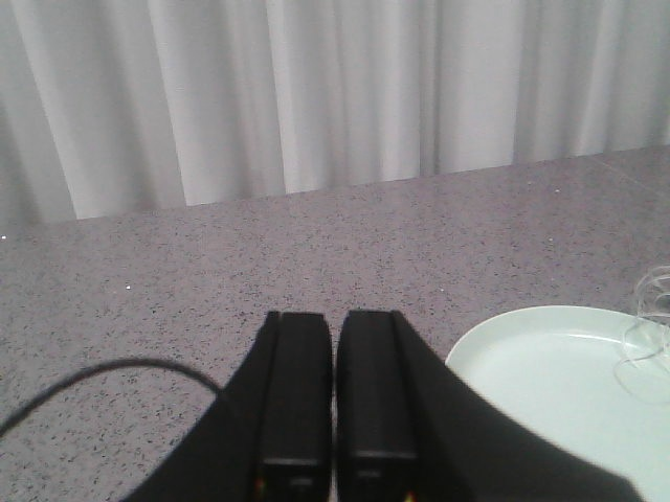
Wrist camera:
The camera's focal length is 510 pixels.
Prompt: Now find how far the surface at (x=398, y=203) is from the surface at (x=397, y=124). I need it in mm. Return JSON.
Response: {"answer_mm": 107}

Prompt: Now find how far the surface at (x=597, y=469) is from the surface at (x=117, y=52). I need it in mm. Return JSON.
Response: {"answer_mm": 663}

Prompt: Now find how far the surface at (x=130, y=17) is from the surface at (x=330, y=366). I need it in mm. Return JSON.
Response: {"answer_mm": 613}

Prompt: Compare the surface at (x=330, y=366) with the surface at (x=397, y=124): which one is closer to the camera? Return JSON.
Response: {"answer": "surface at (x=330, y=366)"}

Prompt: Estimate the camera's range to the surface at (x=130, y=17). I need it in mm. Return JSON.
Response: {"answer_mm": 595}

